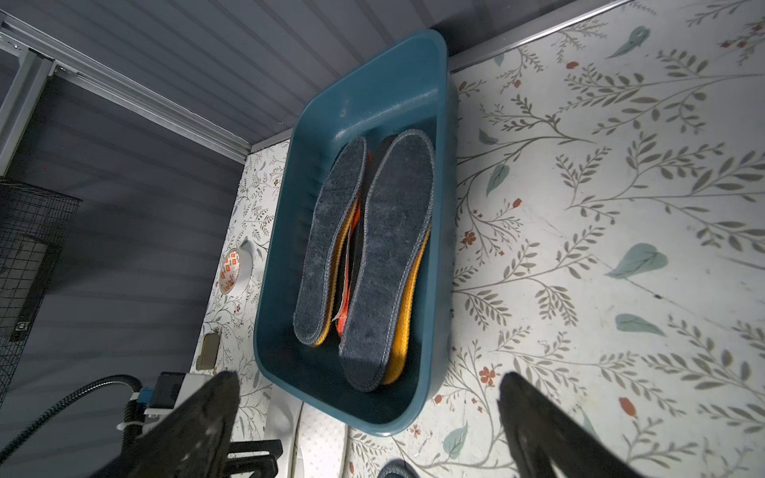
(1) The dark teal storage box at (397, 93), left or right of the fingertips, and how much?
Options: 1.2 inches left | 1.2 inches right
Solution: 1.2 inches right
(2) The dark grey insole at (399, 198), left or right of the fingertips, and how much?
Options: 1.1 inches right | 1.1 inches left
Solution: 1.1 inches right
(3) Along the gripper's pointing direction, would the dark grey insole at (399, 198) lie beyond a 4.3 inches advance?
Options: No | Yes
Solution: Yes
(4) how far forward must the claw go to be level with the dark teal storage box
Options: 31.9 inches | 12.3 inches | 19.8 inches | 51.5 inches
Solution: 12.3 inches
(5) In this wrist-cam shot, should you move up or down to point straight at the dark teal storage box?
Options: up | down
Solution: up
